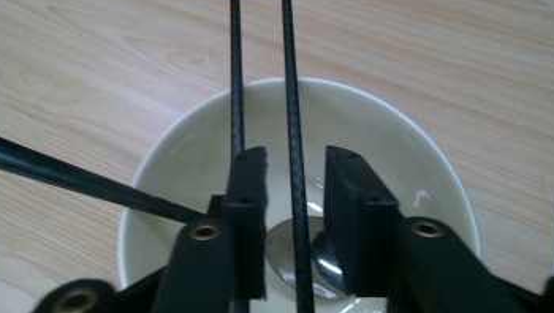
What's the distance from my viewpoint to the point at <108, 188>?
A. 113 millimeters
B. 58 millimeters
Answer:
A
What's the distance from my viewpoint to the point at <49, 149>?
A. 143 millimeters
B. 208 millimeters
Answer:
B
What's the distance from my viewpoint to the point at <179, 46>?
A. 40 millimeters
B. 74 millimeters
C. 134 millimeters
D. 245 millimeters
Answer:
D
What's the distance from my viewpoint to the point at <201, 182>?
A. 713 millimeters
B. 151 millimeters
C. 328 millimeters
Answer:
B
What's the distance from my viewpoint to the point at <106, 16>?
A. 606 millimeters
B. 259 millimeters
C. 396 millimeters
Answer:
B
